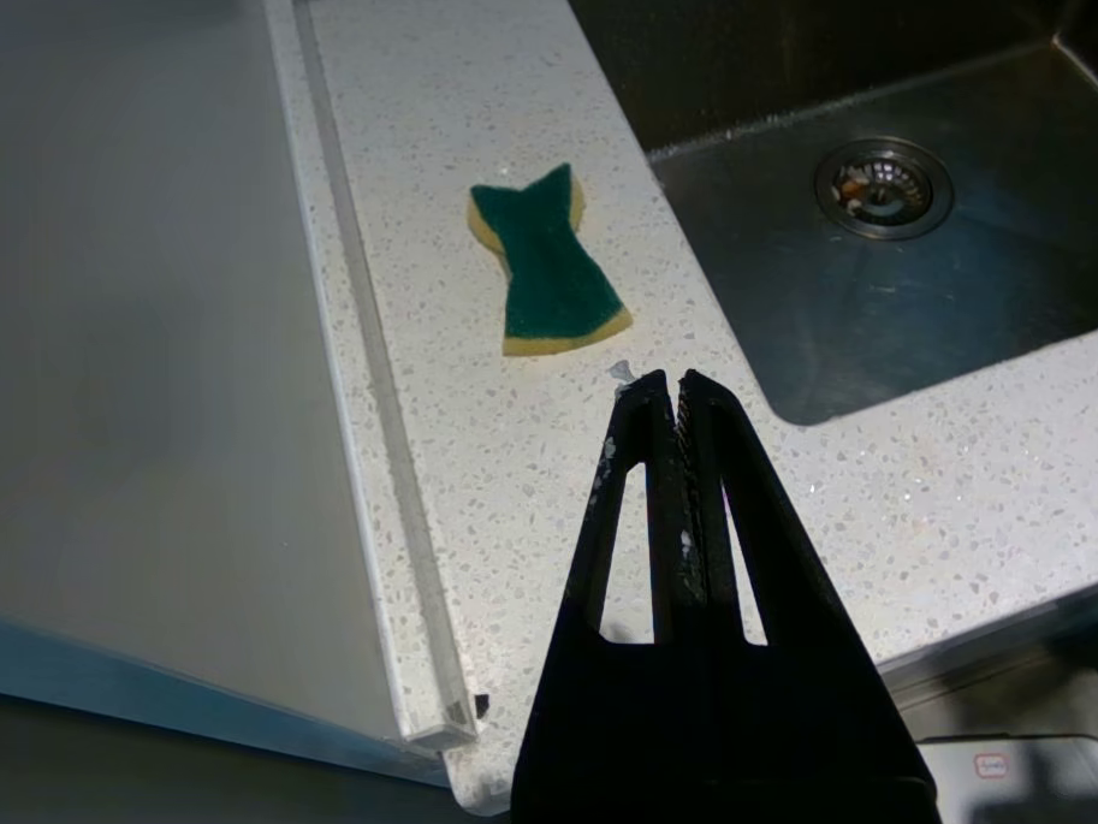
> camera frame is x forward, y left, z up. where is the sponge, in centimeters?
(35.4, 1.5, 5.9)
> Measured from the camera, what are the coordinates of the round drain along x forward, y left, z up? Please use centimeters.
(67.5, -24.6, 22.7)
